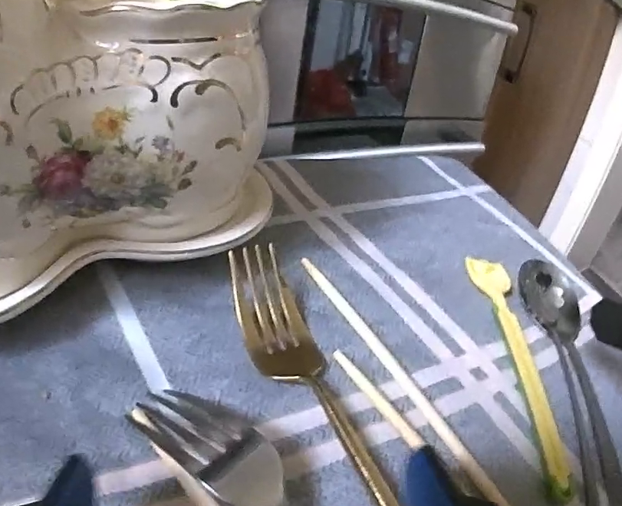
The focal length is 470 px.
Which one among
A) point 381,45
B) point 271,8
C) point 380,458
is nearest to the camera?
point 380,458

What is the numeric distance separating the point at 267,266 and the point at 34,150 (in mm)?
118

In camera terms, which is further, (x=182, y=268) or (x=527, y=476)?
(x=182, y=268)

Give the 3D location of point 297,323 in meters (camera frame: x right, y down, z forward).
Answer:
(-0.005, 0.029, 0.194)

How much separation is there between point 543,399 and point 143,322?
0.17 metres

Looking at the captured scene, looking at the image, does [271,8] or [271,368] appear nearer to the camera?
[271,368]

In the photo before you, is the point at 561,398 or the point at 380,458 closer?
the point at 380,458

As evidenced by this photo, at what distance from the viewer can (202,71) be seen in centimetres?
14.8

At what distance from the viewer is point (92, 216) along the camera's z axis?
0.17 meters

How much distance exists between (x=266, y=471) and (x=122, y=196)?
11.0cm

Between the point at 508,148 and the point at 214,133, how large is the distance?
0.86 meters

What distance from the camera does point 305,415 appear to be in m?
0.16

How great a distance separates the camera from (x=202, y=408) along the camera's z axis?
0.504 feet

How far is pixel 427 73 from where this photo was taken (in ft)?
2.14

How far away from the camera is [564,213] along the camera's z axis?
44.00 inches

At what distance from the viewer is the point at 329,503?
134 mm

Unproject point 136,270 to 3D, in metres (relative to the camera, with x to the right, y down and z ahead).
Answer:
(-0.078, 0.007, 0.201)

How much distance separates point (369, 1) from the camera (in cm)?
47.8

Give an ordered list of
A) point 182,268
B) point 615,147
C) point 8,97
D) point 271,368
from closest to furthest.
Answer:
point 8,97 → point 271,368 → point 182,268 → point 615,147

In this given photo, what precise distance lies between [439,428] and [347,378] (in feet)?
0.13

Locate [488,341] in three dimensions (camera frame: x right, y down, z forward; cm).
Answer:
(8.4, 3.8, 20.9)

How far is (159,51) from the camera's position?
0.458 feet

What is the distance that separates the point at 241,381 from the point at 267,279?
5.6 cm
